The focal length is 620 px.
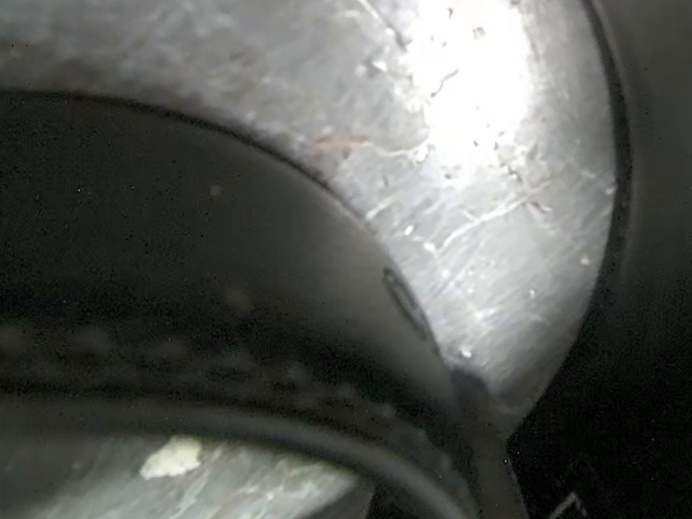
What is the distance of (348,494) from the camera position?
10.3 cm

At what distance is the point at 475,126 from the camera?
0.070m

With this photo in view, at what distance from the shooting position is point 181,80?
0.062m

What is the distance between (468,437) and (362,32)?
5.0 centimetres

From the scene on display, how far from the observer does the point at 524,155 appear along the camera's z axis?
0.240 ft

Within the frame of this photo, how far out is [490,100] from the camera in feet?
0.223

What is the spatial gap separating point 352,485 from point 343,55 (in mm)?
64

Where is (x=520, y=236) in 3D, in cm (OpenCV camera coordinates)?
(2.3, -0.3, 8.0)

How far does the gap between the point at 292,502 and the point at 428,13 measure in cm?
7.0

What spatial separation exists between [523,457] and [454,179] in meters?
0.053

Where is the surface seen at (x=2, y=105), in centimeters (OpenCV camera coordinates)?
(-3.0, -1.3, 5.9)

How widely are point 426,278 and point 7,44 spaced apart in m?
0.051

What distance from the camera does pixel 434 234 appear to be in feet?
0.254

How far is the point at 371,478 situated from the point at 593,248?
4.4 cm

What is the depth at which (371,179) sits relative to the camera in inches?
2.82

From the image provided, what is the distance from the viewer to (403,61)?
6.4cm

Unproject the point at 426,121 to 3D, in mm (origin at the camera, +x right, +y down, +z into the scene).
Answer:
(9, -15, 68)

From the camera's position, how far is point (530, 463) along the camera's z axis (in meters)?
0.106
